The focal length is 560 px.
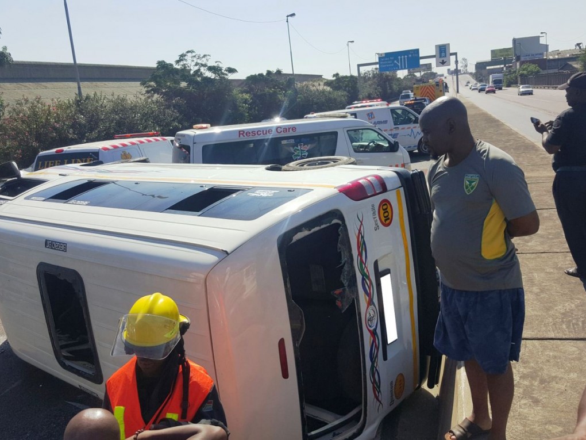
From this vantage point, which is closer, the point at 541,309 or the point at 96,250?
the point at 96,250

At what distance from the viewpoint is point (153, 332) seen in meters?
2.27

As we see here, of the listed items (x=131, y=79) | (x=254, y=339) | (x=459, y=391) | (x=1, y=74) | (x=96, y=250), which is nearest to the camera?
(x=254, y=339)

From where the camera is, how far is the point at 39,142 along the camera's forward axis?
2005 cm

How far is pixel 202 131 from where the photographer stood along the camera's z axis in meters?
9.74

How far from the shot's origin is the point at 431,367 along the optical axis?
3.92 meters

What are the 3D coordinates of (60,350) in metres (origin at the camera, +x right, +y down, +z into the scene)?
(-1.63, 0.92, 3.95)

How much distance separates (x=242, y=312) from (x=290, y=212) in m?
0.59

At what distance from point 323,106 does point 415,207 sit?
40.2 metres

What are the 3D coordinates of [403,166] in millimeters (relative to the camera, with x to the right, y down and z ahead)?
(2286, -1104, 11397)

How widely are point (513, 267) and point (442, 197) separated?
537mm

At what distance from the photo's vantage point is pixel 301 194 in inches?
125

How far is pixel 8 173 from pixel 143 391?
3.85 meters

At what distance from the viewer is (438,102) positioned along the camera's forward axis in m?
3.08

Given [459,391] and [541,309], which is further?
[541,309]

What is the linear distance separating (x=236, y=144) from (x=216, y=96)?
22.5m

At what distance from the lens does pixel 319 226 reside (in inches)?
119

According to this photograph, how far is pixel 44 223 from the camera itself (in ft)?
12.4

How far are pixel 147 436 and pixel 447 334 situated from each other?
6.16 ft

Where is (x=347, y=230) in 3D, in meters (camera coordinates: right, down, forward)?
(0.31, 0.06, 3.12)

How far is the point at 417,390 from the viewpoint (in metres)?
4.22

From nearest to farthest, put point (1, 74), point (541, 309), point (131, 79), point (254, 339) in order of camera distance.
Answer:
point (254, 339) < point (541, 309) < point (1, 74) < point (131, 79)
